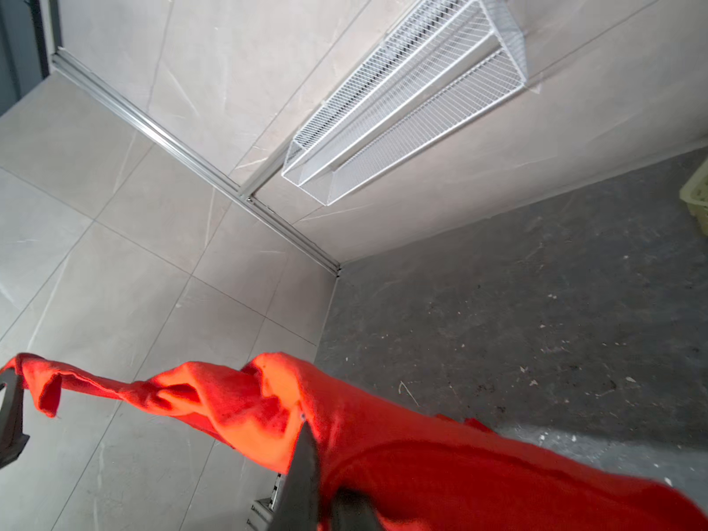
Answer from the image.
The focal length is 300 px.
Prompt: The surface at (291, 303) — depth? In m, please. Tell me briefly.
Response: Around 0.995 m.

Prompt: What's the z-distance of the surface at (463, 413) from the camera? In m, please. Answer in a sentence.
Response: The camera is 0.543 m from the surface at (463, 413).

Prompt: please estimate depth for the surface at (448, 409)
In m, please. Answer in a sentence.
Response: Its depth is about 0.565 m.

Prompt: How far back from the lens is the surface at (560, 182)? In m, please. Tell me briefly.
Response: Somewhere near 0.643 m.

Prompt: what is distance of the surface at (220, 116) to the camera
In m, please. Tell me briefly.
Response: About 0.703 m from the camera.

Prompt: How far does the camera sit from the surface at (86, 217)? In m, please. Answer in a sentence.
Response: It's about 0.660 m away.

Prompt: Less than 0.2 m from the camera: is that where the surface at (62, 272) is?
Response: no

